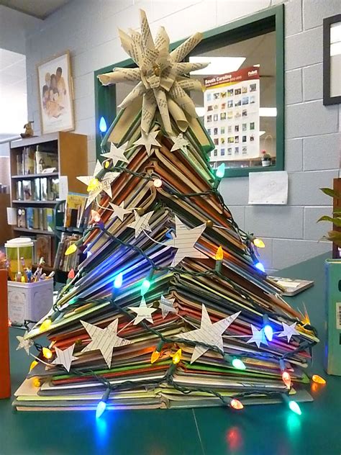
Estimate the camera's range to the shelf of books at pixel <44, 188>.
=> 4.21 metres
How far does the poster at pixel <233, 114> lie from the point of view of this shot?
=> 3.07 metres
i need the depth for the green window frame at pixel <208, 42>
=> 3.16 metres
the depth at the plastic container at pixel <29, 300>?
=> 1.67 metres
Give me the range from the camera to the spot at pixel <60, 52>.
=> 4.14 metres
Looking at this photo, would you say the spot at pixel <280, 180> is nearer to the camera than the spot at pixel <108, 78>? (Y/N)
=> N
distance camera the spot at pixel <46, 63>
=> 4.28 metres
